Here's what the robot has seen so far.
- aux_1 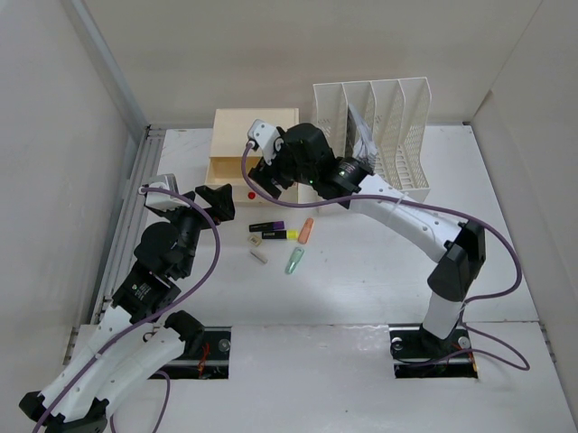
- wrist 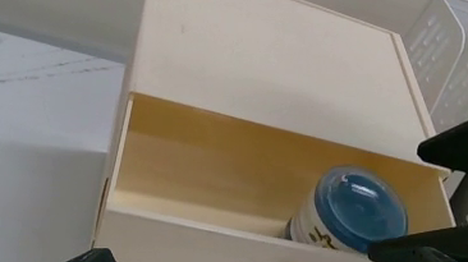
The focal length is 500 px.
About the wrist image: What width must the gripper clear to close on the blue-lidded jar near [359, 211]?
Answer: 6.3 cm
